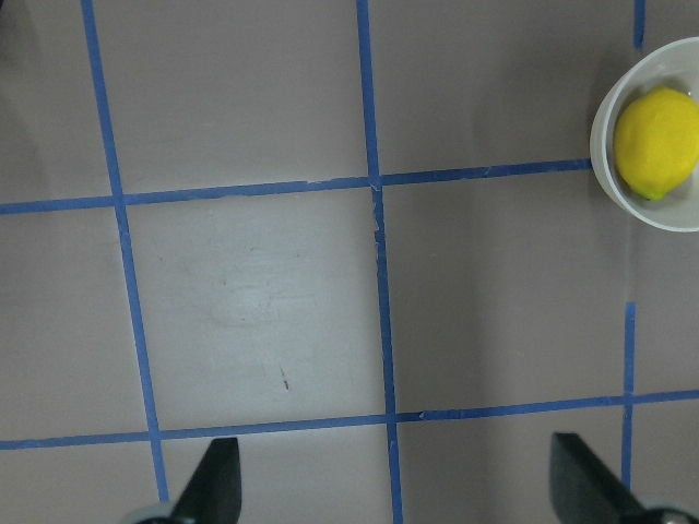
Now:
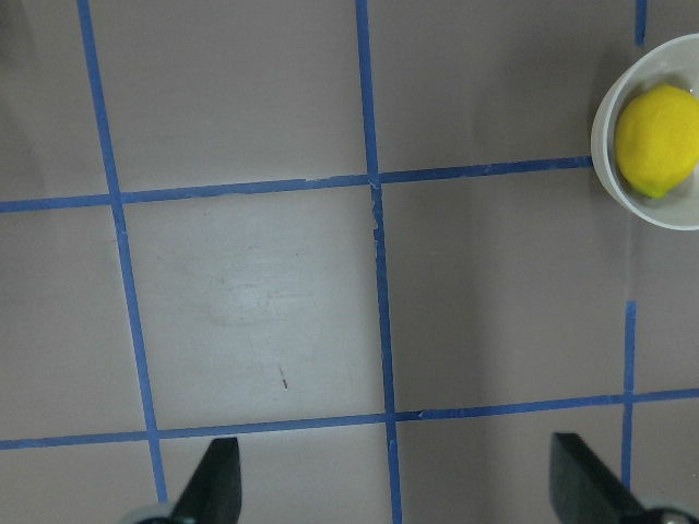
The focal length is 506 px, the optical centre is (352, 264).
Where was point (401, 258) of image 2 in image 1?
[402, 259]
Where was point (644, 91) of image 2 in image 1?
[643, 93]
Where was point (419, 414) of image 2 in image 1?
[420, 415]
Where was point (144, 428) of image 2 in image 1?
[146, 429]
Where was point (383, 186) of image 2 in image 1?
[384, 188]
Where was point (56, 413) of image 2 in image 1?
[58, 413]
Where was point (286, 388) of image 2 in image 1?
[287, 388]
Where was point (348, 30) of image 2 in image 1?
[350, 33]
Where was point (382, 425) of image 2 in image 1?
[383, 426]
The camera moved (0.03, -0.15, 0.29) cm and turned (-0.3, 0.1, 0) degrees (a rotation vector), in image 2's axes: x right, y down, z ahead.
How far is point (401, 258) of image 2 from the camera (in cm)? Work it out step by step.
Same point in image 1: (402, 259)
Lens distortion: small
With the camera's turn undone = (402, 259) rotated by (0.3, -0.1, 0) degrees = (401, 256)
Shift in y = 256 − 258 = -2 px, too small to triangulate
Depth ≈ 47.8 cm
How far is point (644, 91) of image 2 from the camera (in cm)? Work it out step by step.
Same point in image 1: (643, 93)
Lens distortion: small
With the camera's turn undone = (643, 93) rotated by (0.3, -0.1, 0) degrees = (642, 90)
Shift in x = 642 − 644 = -2 px, too small to triangulate
Depth ≈ 43.7 cm
